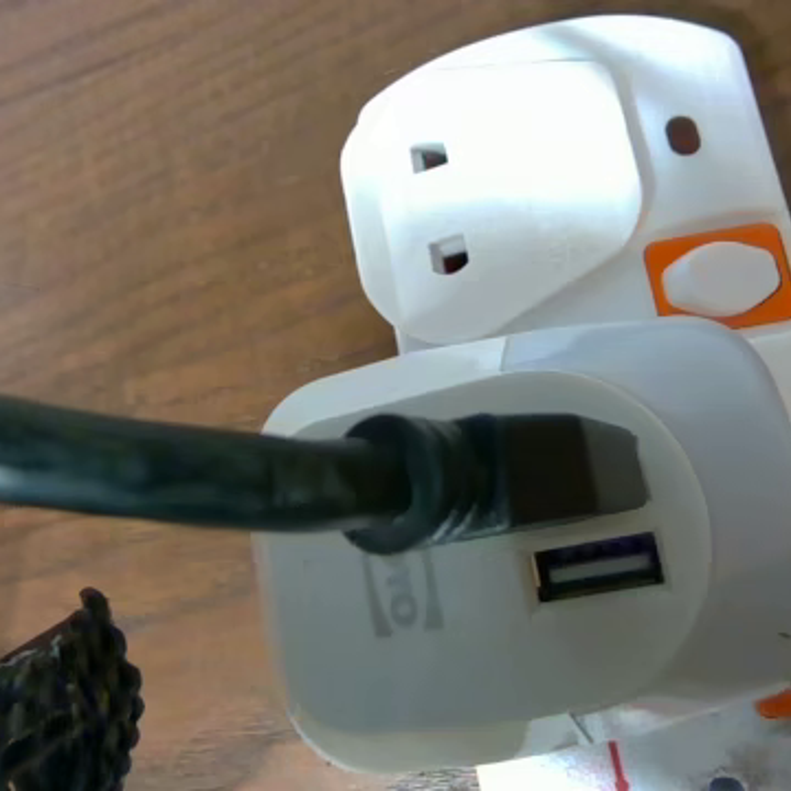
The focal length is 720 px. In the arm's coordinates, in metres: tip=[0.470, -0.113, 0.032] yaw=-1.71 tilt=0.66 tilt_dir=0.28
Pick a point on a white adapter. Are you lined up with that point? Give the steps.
White adapter: pixel (453, 671)
Where the gripper would land if lowered straight down: (453, 653)
Error right in the picture ≈ 0.005 m
Error up in the picture ≈ 0.002 m
Picture right, in the arm's axes = (cos(yaw), sin(yaw)) = (cos(-1.71), sin(-1.71)) = (-0.139, -0.990)
Picture up, in the arm's axes = (-sin(yaw), cos(yaw)) = (0.990, -0.139)
Move = error right * picture right + error up * picture up = 0.005 * (-0.139, -0.990) + 0.002 * (0.990, -0.139) = (0.001, -0.005) m
Target = tip + move = (0.470, -0.113) + (0.001, -0.005) = (0.471, -0.118) m
Distance to move = sqrt(0.001^2 + (-0.005)^2) = 0.005 m
Lined up (within 0.02 m)? 0.005 < 0.02, so yes
